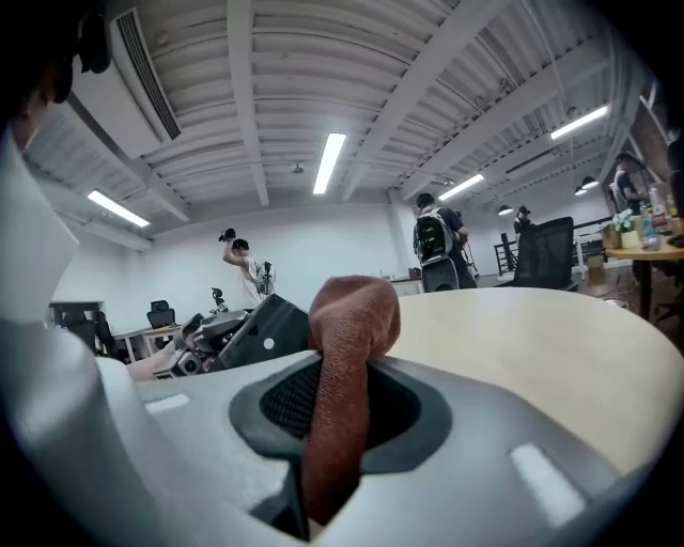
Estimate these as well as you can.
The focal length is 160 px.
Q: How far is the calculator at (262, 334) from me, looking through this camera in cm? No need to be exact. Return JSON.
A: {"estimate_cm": 18}
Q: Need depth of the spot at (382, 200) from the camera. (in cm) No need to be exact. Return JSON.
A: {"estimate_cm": 417}
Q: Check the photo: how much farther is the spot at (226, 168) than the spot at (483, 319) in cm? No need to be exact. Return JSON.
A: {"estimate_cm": 174}
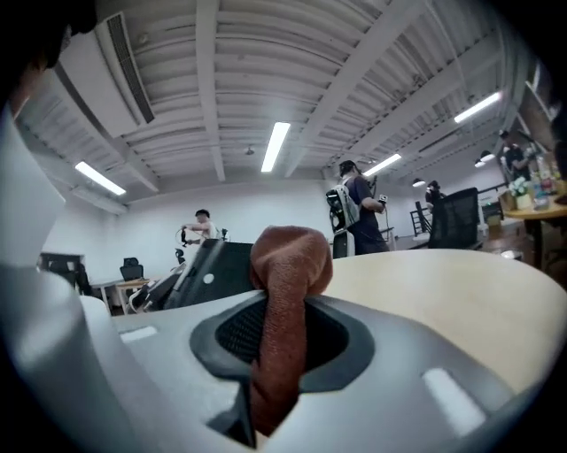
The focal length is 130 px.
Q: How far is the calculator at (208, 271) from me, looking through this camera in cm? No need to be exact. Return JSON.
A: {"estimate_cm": 15}
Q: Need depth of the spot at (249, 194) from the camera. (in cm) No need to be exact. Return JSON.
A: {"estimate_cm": 350}
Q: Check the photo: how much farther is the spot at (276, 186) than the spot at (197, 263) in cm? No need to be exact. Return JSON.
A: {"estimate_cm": 362}
